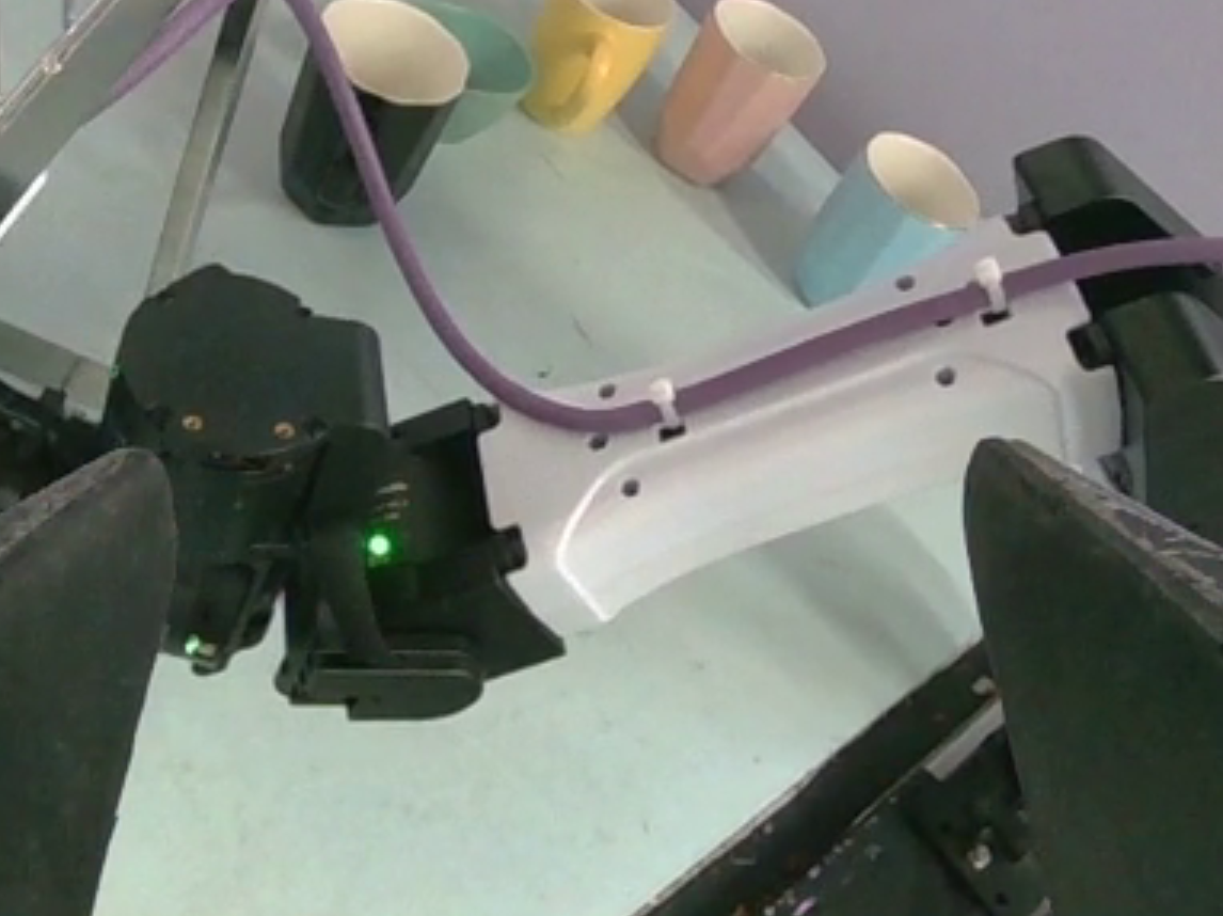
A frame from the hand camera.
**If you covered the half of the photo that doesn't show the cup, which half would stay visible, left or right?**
Right

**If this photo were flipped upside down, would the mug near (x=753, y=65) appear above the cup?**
No

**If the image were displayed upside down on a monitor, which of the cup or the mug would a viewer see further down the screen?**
The mug

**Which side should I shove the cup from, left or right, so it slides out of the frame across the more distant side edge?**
Right

